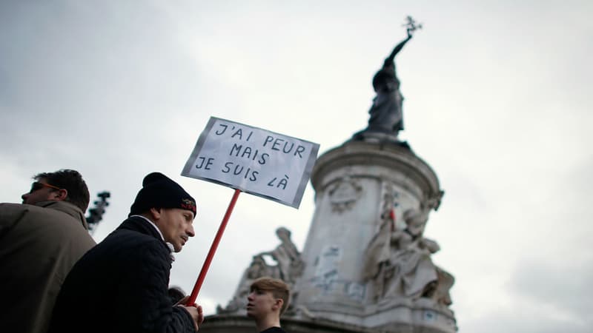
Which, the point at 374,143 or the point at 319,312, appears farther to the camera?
the point at 374,143

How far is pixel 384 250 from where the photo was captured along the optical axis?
9320 millimetres

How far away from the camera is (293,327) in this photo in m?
7.08

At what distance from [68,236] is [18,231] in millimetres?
218

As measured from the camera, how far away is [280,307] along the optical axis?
325cm

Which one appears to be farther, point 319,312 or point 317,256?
point 317,256

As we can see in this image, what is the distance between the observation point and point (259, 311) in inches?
125

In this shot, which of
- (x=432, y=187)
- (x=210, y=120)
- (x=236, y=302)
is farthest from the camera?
(x=432, y=187)

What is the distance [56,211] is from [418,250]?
24.8 ft

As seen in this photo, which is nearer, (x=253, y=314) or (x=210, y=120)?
(x=253, y=314)

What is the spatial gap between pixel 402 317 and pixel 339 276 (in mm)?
2108

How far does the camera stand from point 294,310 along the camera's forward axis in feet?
26.1

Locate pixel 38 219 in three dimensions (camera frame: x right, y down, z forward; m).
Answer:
(-1.27, 0.26, 2.23)

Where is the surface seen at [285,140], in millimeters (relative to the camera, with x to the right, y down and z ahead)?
(-86, -204, 3602)

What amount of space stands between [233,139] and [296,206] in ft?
2.51

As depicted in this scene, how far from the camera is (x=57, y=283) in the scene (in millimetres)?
2139

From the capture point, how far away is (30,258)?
6.90ft

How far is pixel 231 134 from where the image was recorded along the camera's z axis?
3.66 m

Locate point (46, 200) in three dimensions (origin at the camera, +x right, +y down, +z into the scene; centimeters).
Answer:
(-143, 19, 258)

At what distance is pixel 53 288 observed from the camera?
2.12m

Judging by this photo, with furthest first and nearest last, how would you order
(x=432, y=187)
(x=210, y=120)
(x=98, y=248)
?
(x=432, y=187)
(x=210, y=120)
(x=98, y=248)

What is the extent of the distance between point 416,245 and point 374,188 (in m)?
2.24

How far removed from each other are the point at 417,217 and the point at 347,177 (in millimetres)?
2305
